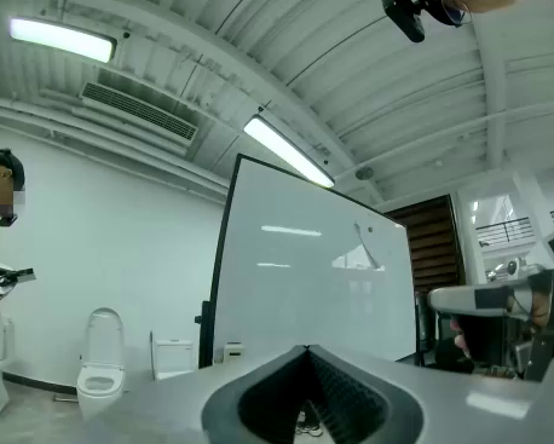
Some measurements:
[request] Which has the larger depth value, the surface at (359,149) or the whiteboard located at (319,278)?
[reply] The surface at (359,149) is the farther one.
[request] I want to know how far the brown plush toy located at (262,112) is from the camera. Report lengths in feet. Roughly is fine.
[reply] I don't see the brown plush toy anywhere in the frame.
